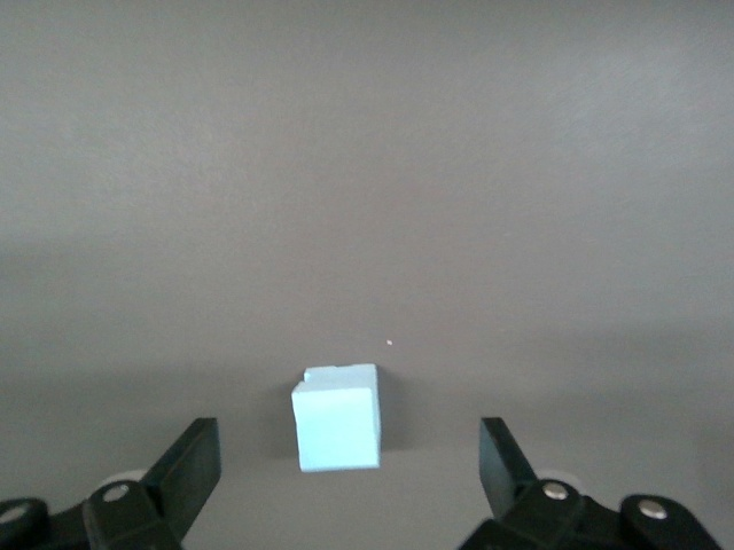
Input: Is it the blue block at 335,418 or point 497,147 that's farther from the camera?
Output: point 497,147
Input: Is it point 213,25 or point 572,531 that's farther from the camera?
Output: point 213,25
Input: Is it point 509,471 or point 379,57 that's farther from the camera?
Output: point 379,57
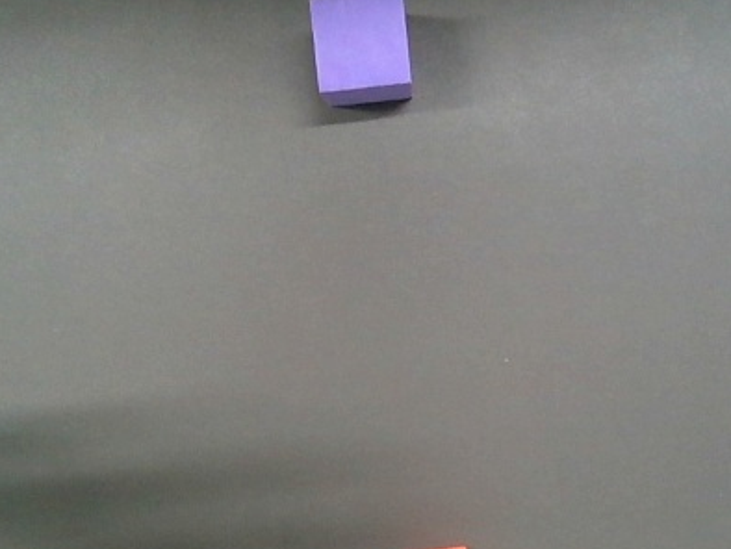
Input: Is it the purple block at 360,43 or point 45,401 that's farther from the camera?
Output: point 45,401
